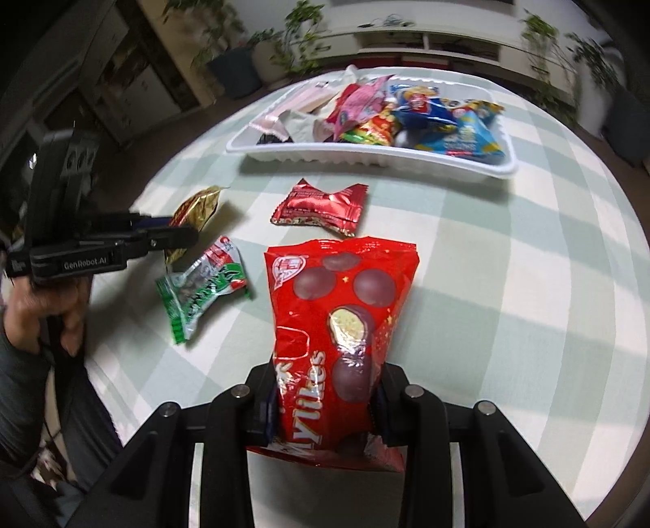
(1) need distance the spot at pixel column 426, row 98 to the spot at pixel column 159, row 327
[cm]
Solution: 30.5 cm.
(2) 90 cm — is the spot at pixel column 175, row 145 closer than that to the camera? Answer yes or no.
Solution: No.
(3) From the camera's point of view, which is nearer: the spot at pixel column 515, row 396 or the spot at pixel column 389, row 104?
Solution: The spot at pixel column 515, row 396.
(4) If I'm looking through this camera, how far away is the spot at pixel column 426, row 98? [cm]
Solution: 15.8 cm.
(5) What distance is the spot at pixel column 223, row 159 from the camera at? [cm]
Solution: 27.0 cm.
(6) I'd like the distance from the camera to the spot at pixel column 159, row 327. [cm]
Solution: 18.1 cm.
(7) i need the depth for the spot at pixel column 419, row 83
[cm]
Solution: 22.7 cm.
